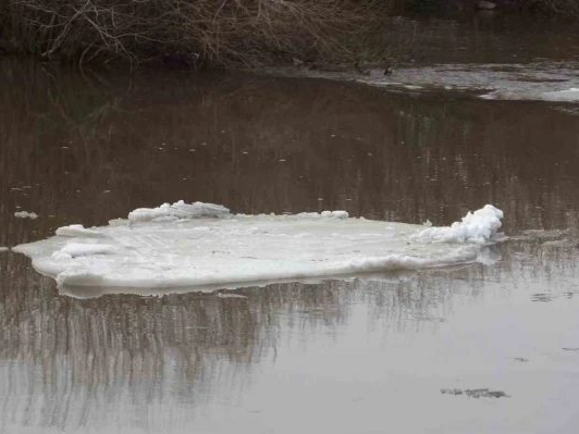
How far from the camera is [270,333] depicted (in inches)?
473

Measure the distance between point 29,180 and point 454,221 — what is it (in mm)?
3635

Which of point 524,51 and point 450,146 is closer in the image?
point 450,146

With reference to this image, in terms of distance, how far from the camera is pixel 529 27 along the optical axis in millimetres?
45475

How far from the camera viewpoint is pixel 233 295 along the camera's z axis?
13.1 metres

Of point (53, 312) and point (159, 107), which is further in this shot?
point (159, 107)

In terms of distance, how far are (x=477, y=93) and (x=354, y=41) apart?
3.04 meters

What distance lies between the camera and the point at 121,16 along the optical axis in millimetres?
30160

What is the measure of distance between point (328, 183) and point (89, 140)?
3.52m

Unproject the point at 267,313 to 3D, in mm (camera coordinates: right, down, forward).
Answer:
(-121, 525, 12553)

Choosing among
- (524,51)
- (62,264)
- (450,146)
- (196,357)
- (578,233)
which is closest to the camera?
(196,357)

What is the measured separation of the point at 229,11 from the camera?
2972 cm

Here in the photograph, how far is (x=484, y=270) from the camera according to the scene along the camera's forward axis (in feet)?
47.7

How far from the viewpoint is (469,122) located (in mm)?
24746

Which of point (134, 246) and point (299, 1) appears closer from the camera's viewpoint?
point (134, 246)

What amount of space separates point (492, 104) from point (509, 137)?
12.1 feet

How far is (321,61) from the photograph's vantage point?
102 feet

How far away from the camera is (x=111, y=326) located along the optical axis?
12.1 m

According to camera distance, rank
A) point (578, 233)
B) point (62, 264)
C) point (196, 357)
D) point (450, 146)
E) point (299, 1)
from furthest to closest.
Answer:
point (299, 1) → point (450, 146) → point (578, 233) → point (62, 264) → point (196, 357)

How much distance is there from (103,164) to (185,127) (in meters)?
3.69

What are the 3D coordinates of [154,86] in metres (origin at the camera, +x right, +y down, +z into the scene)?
(-1.68, -1.62, 28.63)

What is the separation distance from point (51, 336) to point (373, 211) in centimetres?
575

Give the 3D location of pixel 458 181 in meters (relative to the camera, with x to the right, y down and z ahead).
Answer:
(1.41, -0.30, 19.29)
